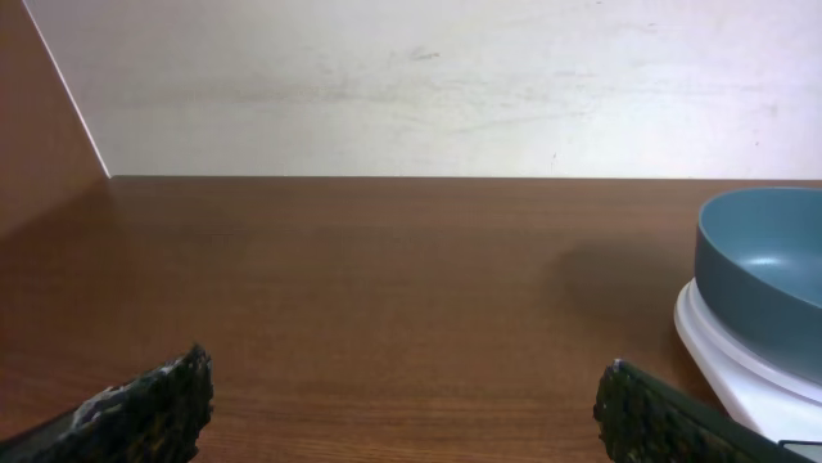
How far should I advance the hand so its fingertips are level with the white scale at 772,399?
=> 0.112m
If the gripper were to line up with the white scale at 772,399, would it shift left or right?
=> right
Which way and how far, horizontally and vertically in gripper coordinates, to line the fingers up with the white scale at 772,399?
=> 0.221m right and 0.131m down
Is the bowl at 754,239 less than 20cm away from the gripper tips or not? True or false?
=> false
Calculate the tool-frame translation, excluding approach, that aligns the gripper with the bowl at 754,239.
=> 0.274m right and 0.079m down
